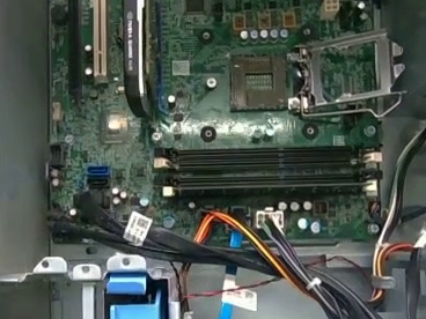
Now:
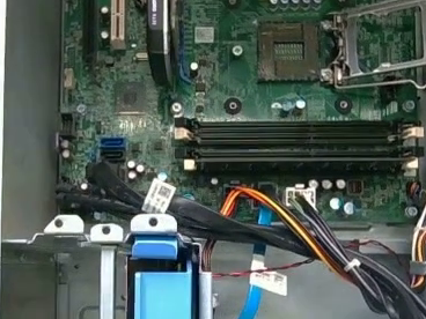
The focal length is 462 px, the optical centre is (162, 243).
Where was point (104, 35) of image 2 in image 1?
[88, 71]
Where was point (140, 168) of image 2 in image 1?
[124, 194]
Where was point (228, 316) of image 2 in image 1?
out of view
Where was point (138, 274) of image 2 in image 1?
[113, 307]
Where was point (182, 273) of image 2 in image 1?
[151, 305]
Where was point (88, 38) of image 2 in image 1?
[73, 73]
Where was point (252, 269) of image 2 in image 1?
[224, 289]
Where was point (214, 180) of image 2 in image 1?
[192, 204]
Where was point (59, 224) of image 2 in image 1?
[46, 265]
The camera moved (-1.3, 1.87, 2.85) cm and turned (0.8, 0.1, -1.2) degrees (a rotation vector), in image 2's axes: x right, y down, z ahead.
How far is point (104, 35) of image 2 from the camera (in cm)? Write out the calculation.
In image 1: (88, 71)
Lens distortion: small
Corrected for the turn = (88, 71) rotated by (-0.8, -0.1, 1.2) degrees = (91, 77)
Shift in y = 77 - 35 = 42 px
Pixels from centre = 77 - 243 = -166 px
Depth = (focal length · move down - pixels from centre · move ahead) / shift = (462 · 1.87 - (-166) · 2.85) / 42 = (863.94 - (-473.1)) / 42 = 1337.04 / 42 = 31.8 cm
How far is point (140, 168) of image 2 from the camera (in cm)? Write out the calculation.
In image 1: (124, 194)
Lens distortion: small
Corrected for the turn = (124, 194) rotated by (-0.8, -0.1, 1.2) degrees = (124, 200)
Shift in y = 200 - 168 = 32 px
Pixels from centre = 200 - 243 = -43 px
Depth = (focal length · move down - pixels from centre · move ahead) / shift = (462 · 1.87 - (-43) · 2.85) / 32 = (863.94 - (-122.55)) / 32 = 986.49 / 32 = 30.8 cm
